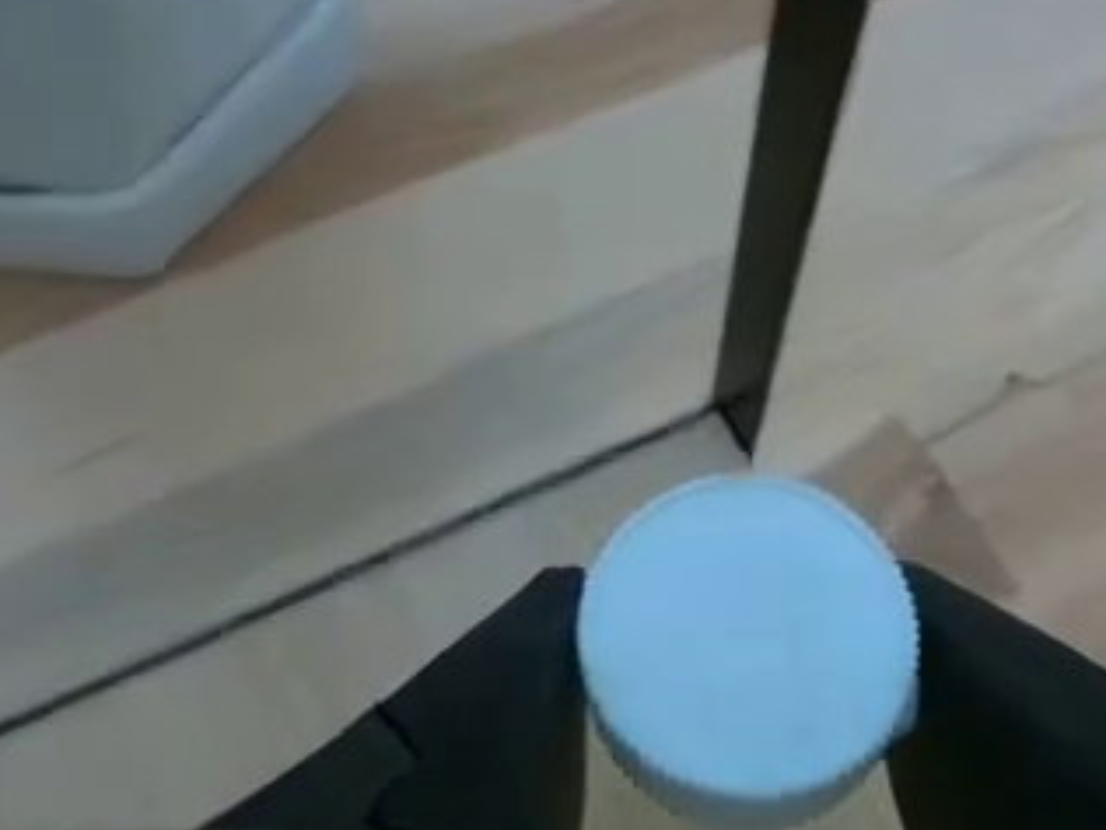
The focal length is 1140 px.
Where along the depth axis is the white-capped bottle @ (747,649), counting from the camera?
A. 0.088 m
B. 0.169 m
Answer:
A. 0.088 m
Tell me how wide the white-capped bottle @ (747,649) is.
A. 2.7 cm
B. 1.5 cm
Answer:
A. 2.7 cm
